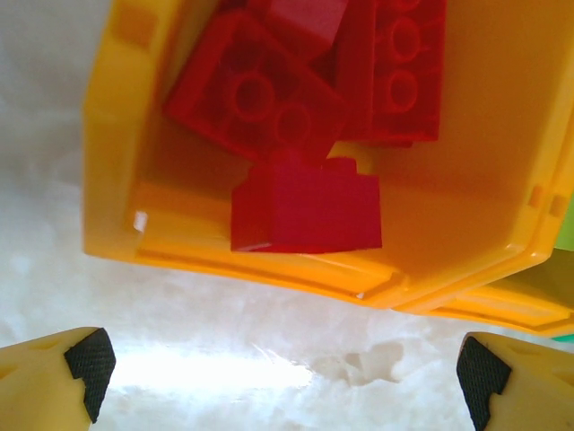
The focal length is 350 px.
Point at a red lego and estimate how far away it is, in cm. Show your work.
Pixel: (244, 92)
Endpoints: (234, 151), (288, 52)
Size in the image = sqrt((288 - 234)^2 + (151 - 52)^2) = 113 px
Real size ≈ 3.1 cm
Distance = focal length * real size / size in the image = 350 * 3.1 / 113 = 9.6 cm
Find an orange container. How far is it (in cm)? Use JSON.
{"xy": [475, 199], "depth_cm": 11.6}
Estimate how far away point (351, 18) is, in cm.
11.0
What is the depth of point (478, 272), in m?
0.12
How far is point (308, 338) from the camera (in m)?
0.18
